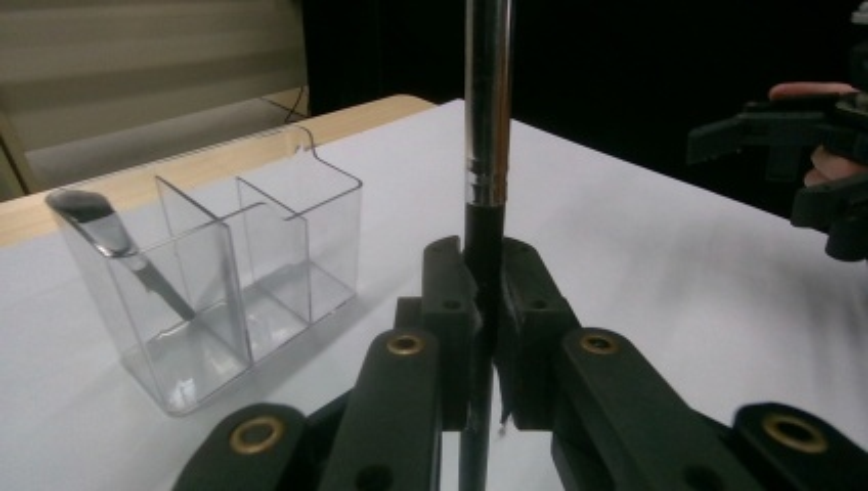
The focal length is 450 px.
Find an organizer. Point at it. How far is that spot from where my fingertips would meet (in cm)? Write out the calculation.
Where the fingertips would meet: pixel (472, 275), depth ≈ 11.4 cm
Organizer: pixel (236, 273), depth ≈ 20.1 cm
Ahead = object depth − fingertip depth = 20.1 − 11.4 = 8.7 cm
Right of the fingertips ≈ -10.0 cm
Down from the fingertips ≈ 0.5 cm
Distance = √(ahead² + right² + down²) = √(8.7² + (-10.0)² + 0.5²) = 13.3 cm
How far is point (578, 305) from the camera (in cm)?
32.3
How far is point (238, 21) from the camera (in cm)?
148.7
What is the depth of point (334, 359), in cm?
25.6
